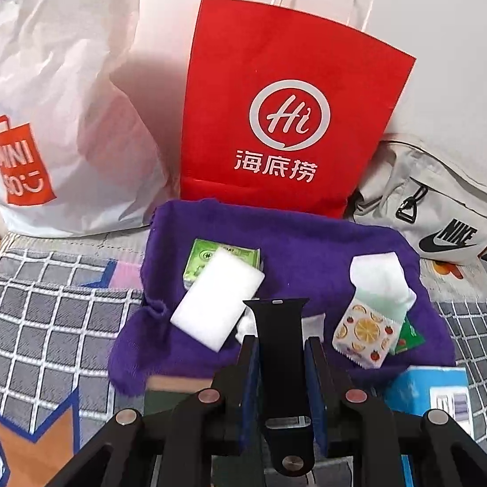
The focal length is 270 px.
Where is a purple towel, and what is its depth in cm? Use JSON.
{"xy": [312, 243], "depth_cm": 35.9}
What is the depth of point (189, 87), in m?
0.21
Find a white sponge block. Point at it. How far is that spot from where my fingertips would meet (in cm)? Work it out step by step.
Where the fingertips would meet: at (280, 346), depth ≈ 13.1 cm
White sponge block: at (219, 304), depth ≈ 22.4 cm
Forward = object depth − fingertip depth = 22.4 − 13.1 = 9.3 cm
Right of the fingertips ≈ -5.2 cm
Down from the fingertips ≈ -1.0 cm
Total distance = √(forward² + right² + down²) = √(9.3² + (-5.2)² + (-1.0)²) = 10.7 cm
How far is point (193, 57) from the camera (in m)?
0.19
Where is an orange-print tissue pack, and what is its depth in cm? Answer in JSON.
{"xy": [367, 331], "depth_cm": 27.6}
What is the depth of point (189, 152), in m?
0.28
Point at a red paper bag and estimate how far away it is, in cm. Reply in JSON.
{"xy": [289, 119], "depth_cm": 25.3}
